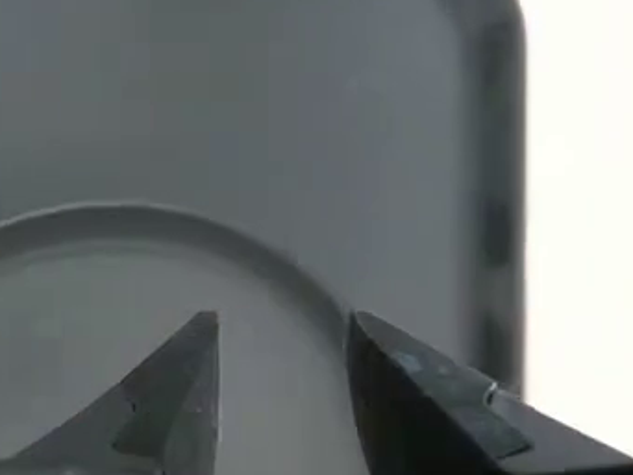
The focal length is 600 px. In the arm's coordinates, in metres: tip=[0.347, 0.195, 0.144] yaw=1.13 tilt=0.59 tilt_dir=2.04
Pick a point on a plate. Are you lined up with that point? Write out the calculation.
Plate: pixel (74, 291)
Where the gripper would land: (120, 307)
Gap right in the image ≈ -0.019 m
Gap up in the image ≈ 0.007 m
Image right, in the arm's axes = (cos(yaw), sin(yaw)) = (cos(1.13), sin(1.13)) = (0.427, 0.904)
Image up, in the arm's axes = (-sin(yaw), cos(yaw)) = (-0.904, 0.427)
Move = gap right * image right + gap up * image up = -0.019 * (0.427, 0.904) + 0.007 * (-0.904, 0.427) = (-0.014, -0.014) m
Goal = tip + move = (0.347, 0.195) + (-0.014, -0.014) = (0.333, 0.181) m
Distance to move = sqrt((-0.014)^2 + (-0.014)^2) = 0.01980 m
Lined up (within 0.02 m)? 0.01980 < 0.02, so yes
